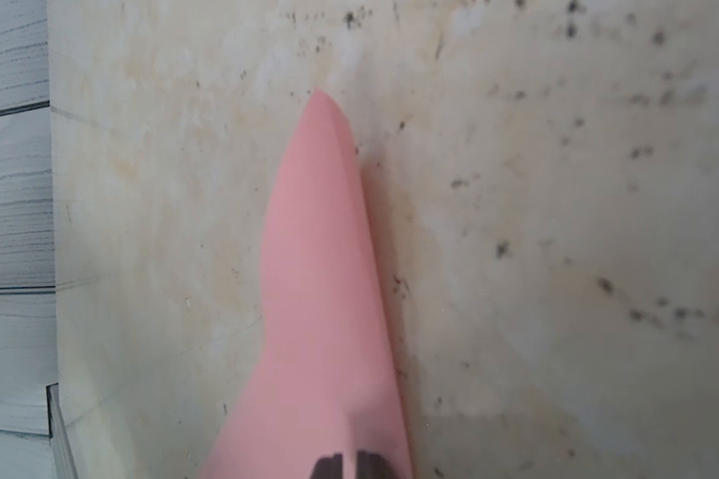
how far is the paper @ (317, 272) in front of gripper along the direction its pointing Estimated 22 millimetres.
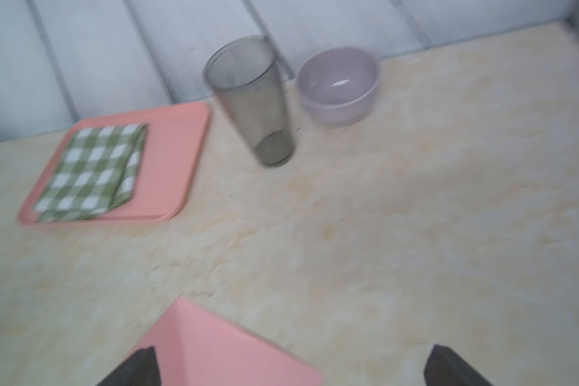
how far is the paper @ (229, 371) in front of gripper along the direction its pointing Estimated 116 millimetres.
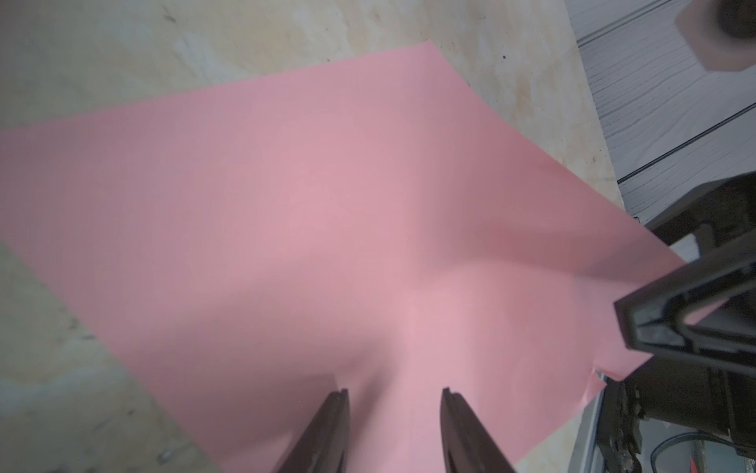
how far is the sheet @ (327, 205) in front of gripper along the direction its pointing Estimated 36 millimetres.
